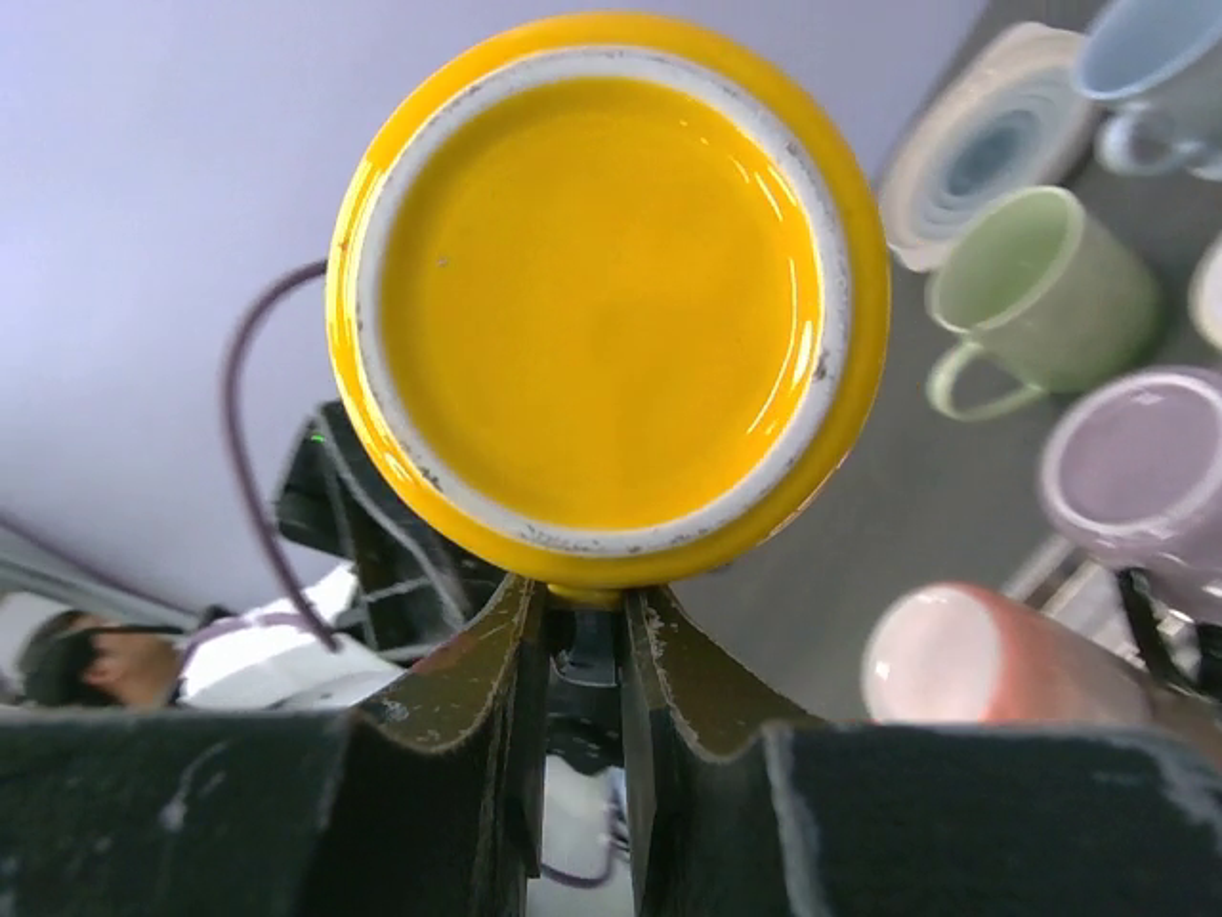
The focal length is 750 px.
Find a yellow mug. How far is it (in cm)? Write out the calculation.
Location: (608, 295)
Endpoints: (481, 554), (736, 45)
Span in pixels = √((736 - 481)² + (554 - 45)²) = 569 px
Actual span ≈ 7.5 cm
Depth = focal length · actual span / span in pixels = 750 · 7.5 / 569 = 9.9 cm
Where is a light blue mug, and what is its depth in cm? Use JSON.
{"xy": [1152, 52], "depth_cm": 39.7}
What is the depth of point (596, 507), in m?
0.104
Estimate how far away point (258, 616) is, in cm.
49.9
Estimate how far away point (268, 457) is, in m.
0.729
